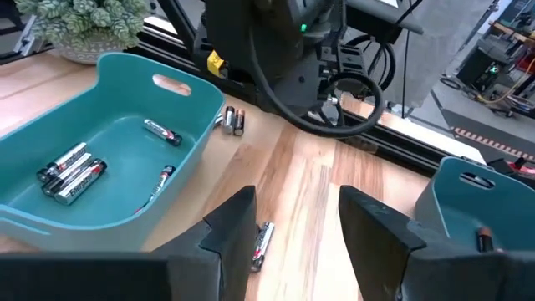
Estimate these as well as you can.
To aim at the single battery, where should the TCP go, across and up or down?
left by 1.8 cm, down by 11.3 cm
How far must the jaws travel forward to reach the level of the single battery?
11.1 cm
